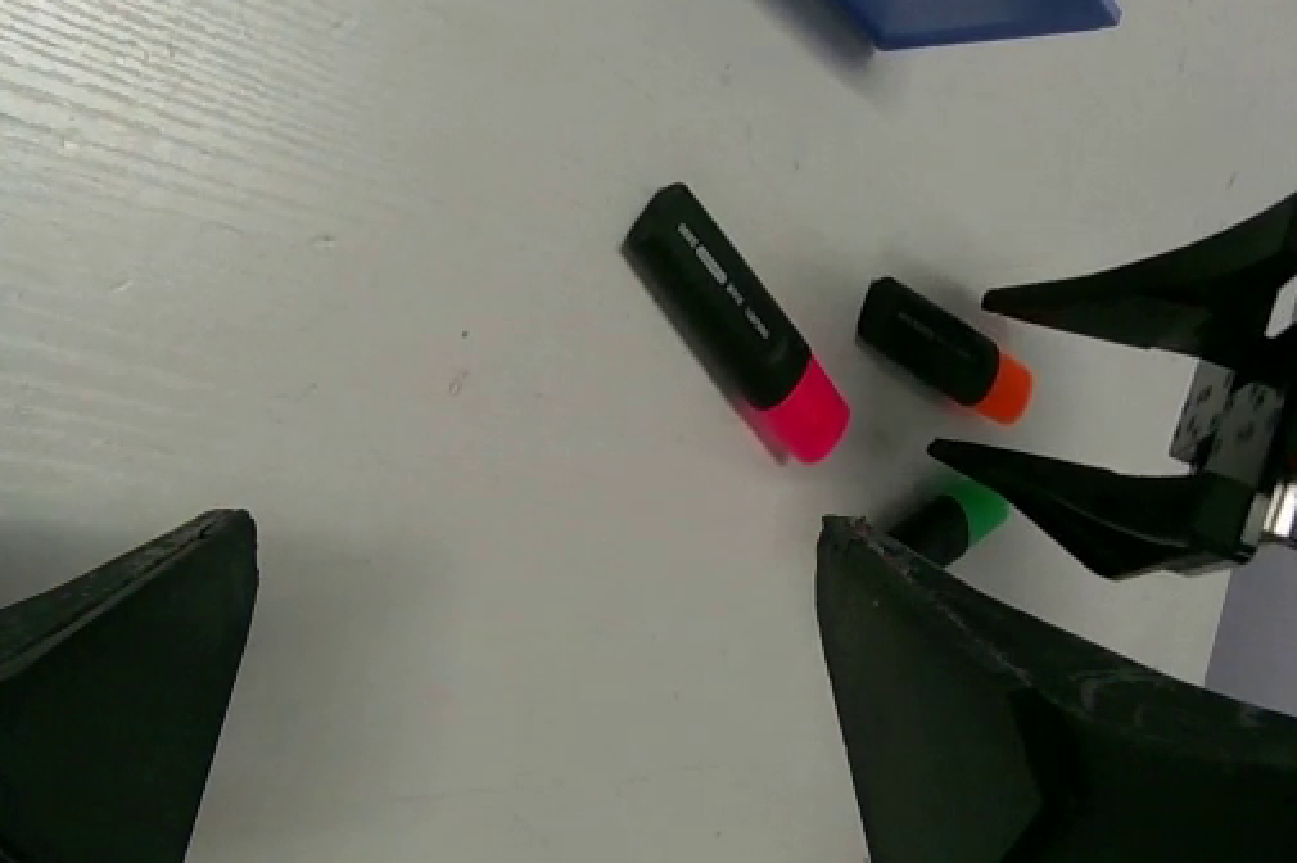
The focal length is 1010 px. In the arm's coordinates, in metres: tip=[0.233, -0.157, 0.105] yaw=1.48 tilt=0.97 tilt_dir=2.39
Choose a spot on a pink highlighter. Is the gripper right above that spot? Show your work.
Pink highlighter: pixel (697, 273)
Going straight down, the gripper lands at: (251, 445)
Error right in the picture ≈ 0.125 m
Error up in the picture ≈ 0.035 m
Picture right, in the arm's axes = (cos(yaw), sin(yaw)) = (cos(1.48), sin(1.48)) = (0.091, 0.996)
Picture up, in the arm's axes = (-sin(yaw), cos(yaw)) = (-0.996, 0.091)
Move = error right × picture right + error up × picture up = 0.125 × (0.091, 0.996) + 0.035 × (-0.996, 0.091) = (-0.023, 0.128) m
Goal = tip + move = (0.233, -0.157) + (-0.023, 0.128) = (0.210, -0.029) m
Distance to move = √((-0.023)² + 0.128²) = 0.130 m
Lined up (within 0.02 m)? 0.130 ≥ 0.02, so no
